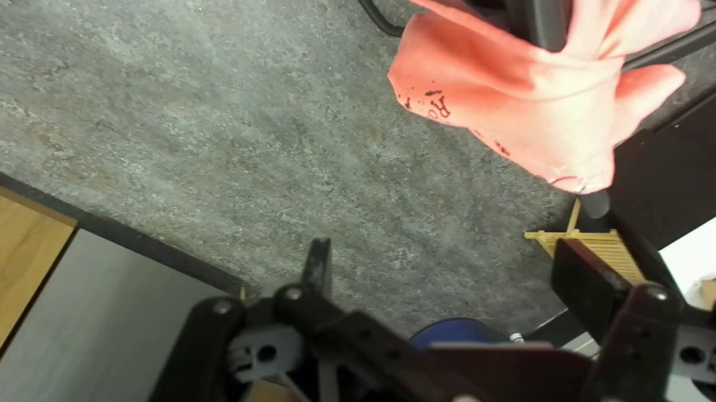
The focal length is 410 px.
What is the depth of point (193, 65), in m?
1.179
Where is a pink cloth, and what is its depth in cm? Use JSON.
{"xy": [504, 84], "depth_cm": 29.2}
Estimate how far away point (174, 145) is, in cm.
131.0
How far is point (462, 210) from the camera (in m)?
1.631
